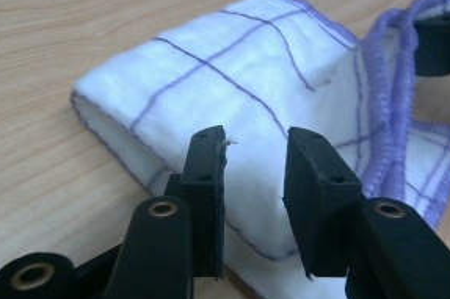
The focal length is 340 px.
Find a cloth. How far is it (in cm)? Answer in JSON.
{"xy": [262, 69], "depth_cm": 15.1}
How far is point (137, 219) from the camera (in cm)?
6.6
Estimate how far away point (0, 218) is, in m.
0.118
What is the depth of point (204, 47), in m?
0.150
